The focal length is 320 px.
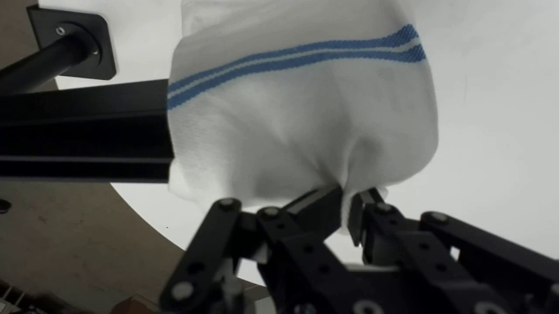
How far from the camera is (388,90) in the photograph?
0.502 feet

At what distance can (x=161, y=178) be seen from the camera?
0.173 metres

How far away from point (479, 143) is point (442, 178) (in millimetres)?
70

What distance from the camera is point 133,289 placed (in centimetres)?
207.4

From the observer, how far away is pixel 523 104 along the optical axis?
40.2 cm

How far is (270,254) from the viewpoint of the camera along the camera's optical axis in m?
0.100

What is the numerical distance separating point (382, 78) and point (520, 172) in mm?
438

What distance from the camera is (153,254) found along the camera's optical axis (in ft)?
6.044

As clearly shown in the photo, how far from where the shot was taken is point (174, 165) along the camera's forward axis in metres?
0.164

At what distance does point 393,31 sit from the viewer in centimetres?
16.0

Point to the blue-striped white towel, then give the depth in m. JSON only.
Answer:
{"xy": [301, 127], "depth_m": 0.156}

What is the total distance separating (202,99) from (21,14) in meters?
1.335

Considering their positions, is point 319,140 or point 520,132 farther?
point 520,132

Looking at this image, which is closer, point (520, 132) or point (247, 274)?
point (247, 274)

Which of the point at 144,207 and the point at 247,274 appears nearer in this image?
the point at 247,274

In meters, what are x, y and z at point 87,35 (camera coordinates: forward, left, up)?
(0.368, 0.222, 0.142)

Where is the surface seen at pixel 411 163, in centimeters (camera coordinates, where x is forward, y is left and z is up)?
(15.2, -6.2, -0.2)

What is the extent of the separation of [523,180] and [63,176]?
56.6cm
